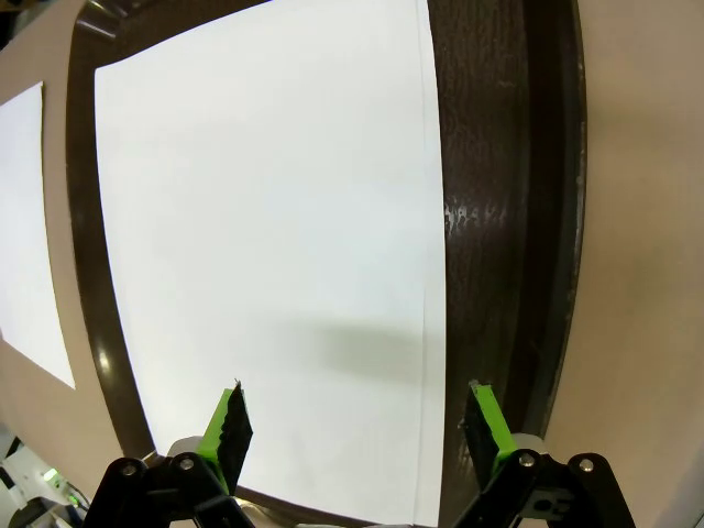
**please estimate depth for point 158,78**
0.194 meters

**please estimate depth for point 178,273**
0.221 meters

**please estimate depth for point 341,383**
0.200 meters

